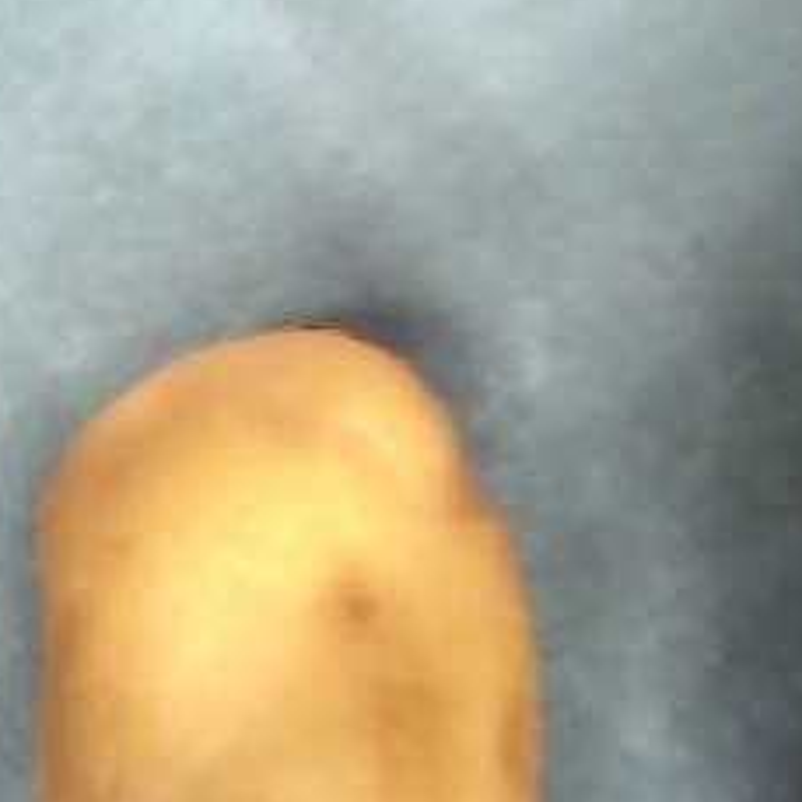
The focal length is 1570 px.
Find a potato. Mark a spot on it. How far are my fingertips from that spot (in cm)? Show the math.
Where the fingertips would meet: pixel (366, 607), depth: about 13.4 cm
Potato: pixel (288, 747), depth: about 16.2 cm
Forward = object depth - fingertip depth = 16.2 - 13.4 = 2.8 cm
Right of the fingertips: about -0.8 cm
Down from the fingertips: about 2.0 cm
Distance = sqrt(forward^2 + right^2 + down^2) = sqrt(2.8^2 + (-0.8)^2 + 2.0^2) = 3.5 cm
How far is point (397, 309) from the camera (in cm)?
23.7
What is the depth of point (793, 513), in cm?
25.2
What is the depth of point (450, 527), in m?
0.184
